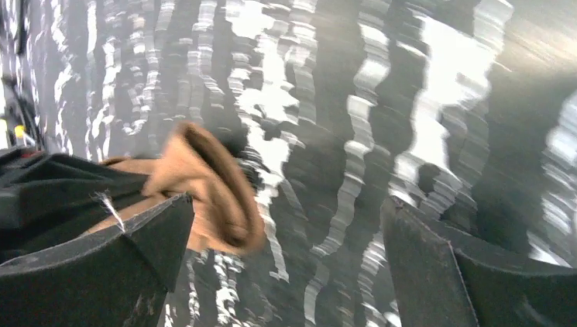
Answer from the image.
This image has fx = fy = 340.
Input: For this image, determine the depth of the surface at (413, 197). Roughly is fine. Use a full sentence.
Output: The distance from the camera to the surface at (413, 197) comes out to 165 mm.
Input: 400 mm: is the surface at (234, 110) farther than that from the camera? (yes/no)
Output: No
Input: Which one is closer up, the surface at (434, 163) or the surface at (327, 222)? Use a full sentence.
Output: In the depth comparison of the surface at (434, 163) and the surface at (327, 222), the closer one is the surface at (434, 163).
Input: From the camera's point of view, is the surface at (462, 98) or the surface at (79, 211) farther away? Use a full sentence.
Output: Of the surface at (79, 211) and the surface at (462, 98), the camera is farther from the surface at (79, 211).
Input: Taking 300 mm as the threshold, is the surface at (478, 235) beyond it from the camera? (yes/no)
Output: No
